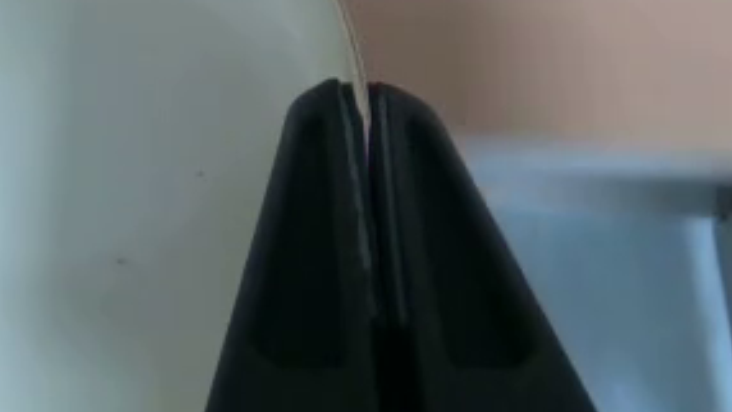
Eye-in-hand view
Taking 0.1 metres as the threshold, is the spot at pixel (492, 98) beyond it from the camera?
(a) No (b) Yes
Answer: (b)
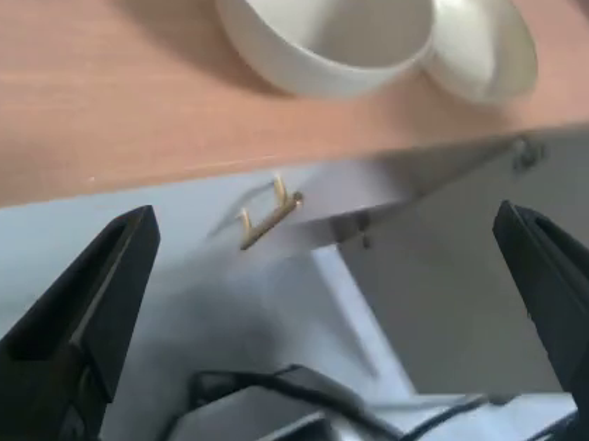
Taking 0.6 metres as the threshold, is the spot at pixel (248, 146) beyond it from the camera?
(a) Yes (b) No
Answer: (b)
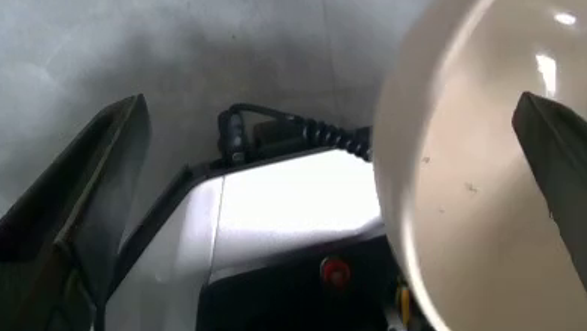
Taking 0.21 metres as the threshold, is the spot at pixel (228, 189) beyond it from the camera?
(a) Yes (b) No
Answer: (a)
